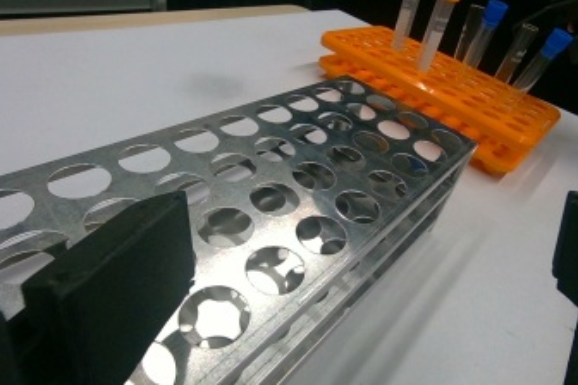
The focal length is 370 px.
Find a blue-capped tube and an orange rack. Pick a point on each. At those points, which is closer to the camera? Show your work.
Blue-capped tube: pixel (559, 36), depth ~ 28.9 cm
Orange rack: pixel (499, 116), depth ~ 33.7 cm
Comparison: 28.9 < 33.7
Closer: blue-capped tube
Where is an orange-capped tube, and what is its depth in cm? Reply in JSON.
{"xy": [403, 24], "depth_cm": 39.4}
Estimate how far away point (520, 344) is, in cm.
20.7
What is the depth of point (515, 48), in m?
0.409
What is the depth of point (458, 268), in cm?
24.2
